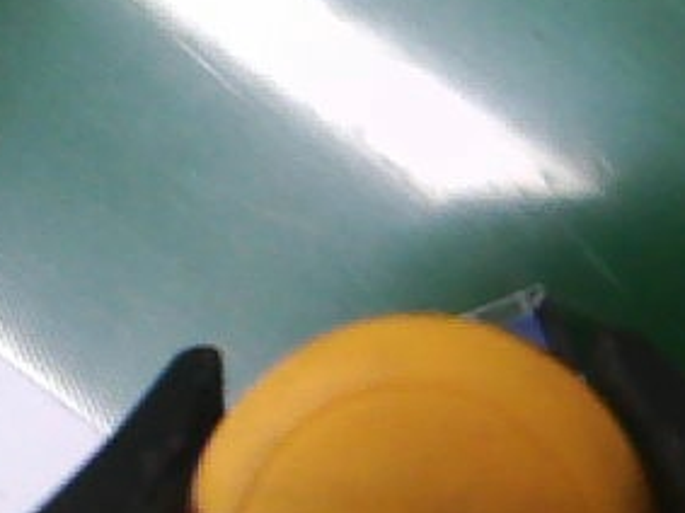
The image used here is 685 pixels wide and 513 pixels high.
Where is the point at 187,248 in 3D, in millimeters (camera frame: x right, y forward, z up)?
(-24, 189, 1)

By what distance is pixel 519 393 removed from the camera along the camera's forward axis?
0.298 ft

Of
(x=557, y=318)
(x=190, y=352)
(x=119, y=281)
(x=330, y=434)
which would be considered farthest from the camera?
(x=119, y=281)

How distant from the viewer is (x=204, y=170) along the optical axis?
188 mm

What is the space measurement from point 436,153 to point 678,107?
0.04 metres

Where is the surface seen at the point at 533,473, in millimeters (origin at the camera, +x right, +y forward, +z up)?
(14, 87, -15)

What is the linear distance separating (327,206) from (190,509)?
95mm

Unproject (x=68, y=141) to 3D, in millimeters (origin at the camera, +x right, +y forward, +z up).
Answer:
(-44, 193, 19)

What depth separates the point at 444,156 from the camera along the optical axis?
7.10 inches

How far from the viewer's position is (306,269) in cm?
18.5

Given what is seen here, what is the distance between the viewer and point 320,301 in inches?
7.30

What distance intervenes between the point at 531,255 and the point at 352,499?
97 mm

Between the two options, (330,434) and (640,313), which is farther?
(640,313)

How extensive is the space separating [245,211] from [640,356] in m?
0.09

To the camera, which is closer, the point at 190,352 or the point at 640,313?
the point at 190,352

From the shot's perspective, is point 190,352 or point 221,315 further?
point 221,315

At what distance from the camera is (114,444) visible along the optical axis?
0.10 metres

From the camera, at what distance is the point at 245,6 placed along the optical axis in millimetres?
186

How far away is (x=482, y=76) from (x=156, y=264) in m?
0.06

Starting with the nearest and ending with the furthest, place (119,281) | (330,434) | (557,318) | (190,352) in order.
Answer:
(330,434)
(190,352)
(557,318)
(119,281)

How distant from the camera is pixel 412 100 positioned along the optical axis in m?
0.18

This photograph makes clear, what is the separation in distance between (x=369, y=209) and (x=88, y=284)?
0.153ft

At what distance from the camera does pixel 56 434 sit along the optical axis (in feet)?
0.87
